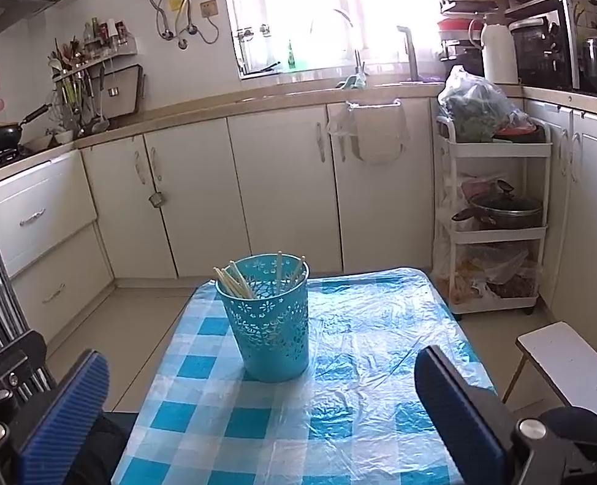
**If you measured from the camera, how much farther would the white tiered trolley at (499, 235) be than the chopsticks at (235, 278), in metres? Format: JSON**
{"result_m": 0.544}

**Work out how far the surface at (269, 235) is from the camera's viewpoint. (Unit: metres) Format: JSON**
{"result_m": 1.500}

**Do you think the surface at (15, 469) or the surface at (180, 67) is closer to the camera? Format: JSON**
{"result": "surface at (15, 469)"}

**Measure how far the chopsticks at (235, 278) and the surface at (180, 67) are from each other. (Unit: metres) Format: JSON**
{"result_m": 1.630}

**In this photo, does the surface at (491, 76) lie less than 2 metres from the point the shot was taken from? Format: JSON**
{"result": true}

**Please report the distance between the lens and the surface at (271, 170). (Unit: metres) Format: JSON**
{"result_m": 1.384}

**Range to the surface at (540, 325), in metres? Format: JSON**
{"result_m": 1.106}

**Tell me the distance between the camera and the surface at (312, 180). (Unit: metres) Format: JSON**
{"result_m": 1.377}

